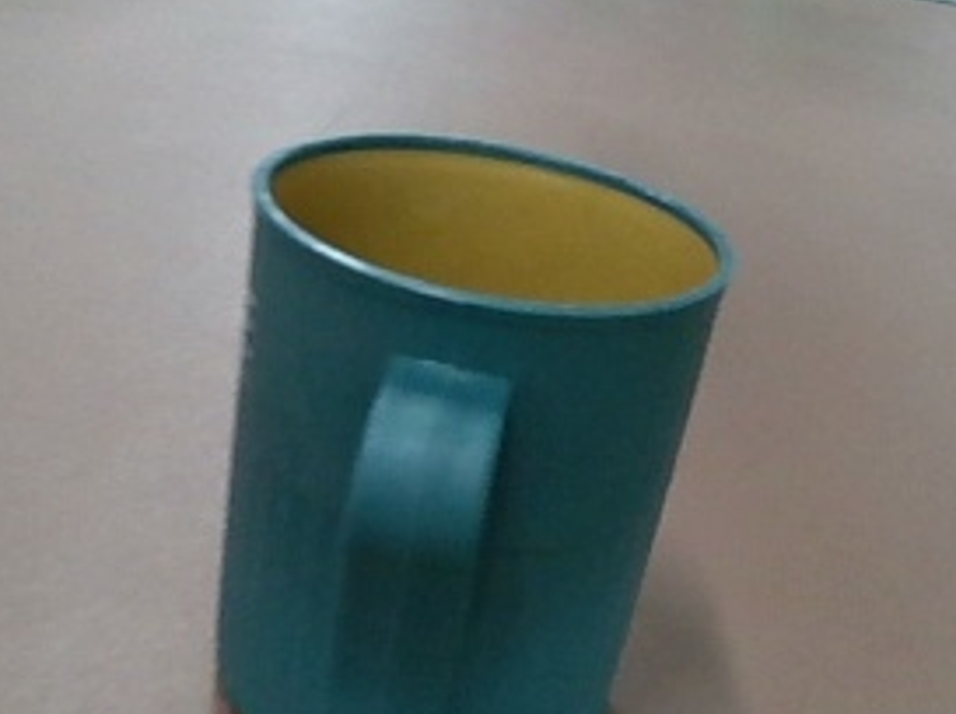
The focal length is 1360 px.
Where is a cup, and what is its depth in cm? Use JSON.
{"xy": [478, 320], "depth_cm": 19.4}
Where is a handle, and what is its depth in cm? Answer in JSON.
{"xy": [418, 512], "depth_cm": 17.8}
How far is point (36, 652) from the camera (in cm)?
25.1
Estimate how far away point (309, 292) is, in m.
0.203
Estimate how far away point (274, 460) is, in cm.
21.9
